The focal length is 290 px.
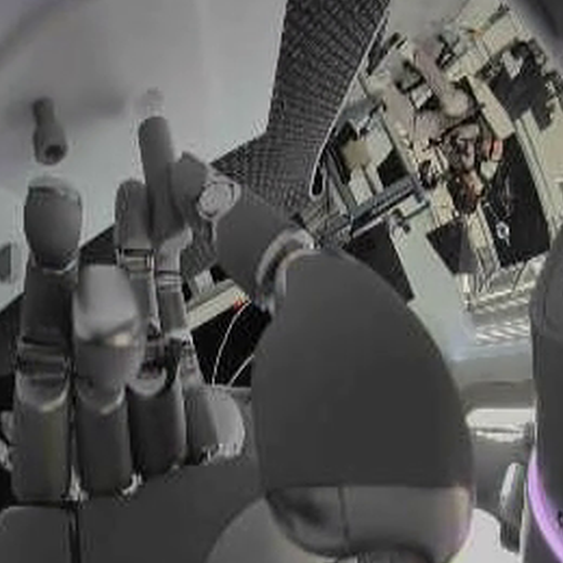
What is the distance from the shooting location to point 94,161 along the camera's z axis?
13.4 centimetres

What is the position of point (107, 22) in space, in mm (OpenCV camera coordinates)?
(-59, -77, 77)

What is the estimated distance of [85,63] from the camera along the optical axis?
0.276ft

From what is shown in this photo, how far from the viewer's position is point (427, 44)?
211.5 centimetres

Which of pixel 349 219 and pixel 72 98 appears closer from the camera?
pixel 72 98

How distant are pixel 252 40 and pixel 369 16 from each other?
3.98 inches

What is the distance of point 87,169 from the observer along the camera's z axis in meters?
0.135

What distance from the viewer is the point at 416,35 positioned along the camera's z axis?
192.1cm

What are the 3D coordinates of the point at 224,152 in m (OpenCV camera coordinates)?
(-0.045, -0.085, 0.227)

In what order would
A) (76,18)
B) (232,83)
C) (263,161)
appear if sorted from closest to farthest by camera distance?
(76,18)
(232,83)
(263,161)

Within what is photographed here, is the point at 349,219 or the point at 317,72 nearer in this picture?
the point at 317,72

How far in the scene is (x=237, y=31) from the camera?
4.88 inches

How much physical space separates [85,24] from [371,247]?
1377mm

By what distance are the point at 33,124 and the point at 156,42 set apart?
6.0 centimetres

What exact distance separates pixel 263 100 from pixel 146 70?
0.327 ft

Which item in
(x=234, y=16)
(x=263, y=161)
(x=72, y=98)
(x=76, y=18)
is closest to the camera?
(x=76, y=18)

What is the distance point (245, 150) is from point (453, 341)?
13.351ft

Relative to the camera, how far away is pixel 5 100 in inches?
2.69

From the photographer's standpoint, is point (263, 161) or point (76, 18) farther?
point (263, 161)

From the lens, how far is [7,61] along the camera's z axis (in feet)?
0.193

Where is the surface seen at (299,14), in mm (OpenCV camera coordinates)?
(16, -122, 143)

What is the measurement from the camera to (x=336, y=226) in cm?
122.9

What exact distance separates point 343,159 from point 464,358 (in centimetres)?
335.9
